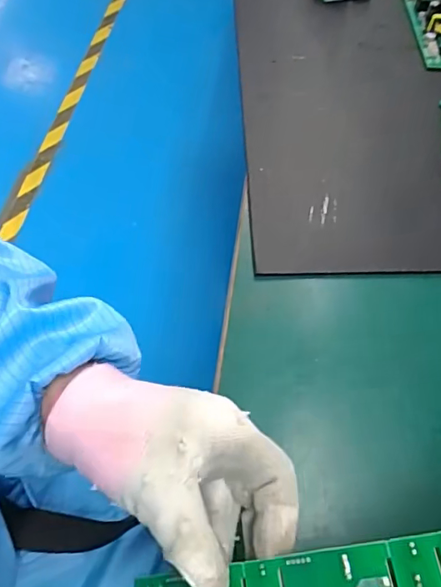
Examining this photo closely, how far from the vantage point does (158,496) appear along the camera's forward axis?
0.235 meters

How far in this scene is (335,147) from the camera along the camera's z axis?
43.8 centimetres

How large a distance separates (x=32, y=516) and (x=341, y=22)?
575mm

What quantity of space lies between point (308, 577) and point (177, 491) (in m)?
0.068

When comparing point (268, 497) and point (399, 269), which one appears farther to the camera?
point (399, 269)

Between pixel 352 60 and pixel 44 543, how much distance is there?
514 mm

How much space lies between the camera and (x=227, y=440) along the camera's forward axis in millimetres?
246

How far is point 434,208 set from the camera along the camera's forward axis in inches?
16.38

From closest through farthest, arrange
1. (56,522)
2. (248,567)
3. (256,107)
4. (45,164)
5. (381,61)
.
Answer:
(248,567) < (56,522) < (256,107) < (381,61) < (45,164)

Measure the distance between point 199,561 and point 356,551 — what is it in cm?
7.1

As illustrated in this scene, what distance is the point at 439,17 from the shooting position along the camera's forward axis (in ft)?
1.672

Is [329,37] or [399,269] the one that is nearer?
[399,269]

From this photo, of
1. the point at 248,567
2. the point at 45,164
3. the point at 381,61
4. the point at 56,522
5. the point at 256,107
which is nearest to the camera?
the point at 248,567

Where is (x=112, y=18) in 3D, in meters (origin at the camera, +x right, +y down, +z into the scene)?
(-0.360, -0.913, 1.541)

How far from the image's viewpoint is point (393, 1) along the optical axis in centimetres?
54.6

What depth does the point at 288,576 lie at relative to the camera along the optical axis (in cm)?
22.7

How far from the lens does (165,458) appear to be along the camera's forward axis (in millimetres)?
239

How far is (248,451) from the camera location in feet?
0.804

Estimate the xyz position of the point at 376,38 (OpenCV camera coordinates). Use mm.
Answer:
(175, -286, 519)

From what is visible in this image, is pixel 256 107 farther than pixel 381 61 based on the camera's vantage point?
No

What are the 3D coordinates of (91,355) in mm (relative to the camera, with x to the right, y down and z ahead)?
(-70, 33, 267)

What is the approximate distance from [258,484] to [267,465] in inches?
0.40

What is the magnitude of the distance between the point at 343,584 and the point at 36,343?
0.192m
